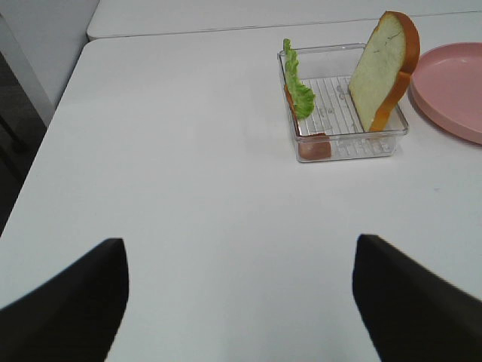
you're the gripper. is the orange-brown crust near (412, 39) less than 9.8 inches from your fingertips? Return a boolean.
Answer:
false
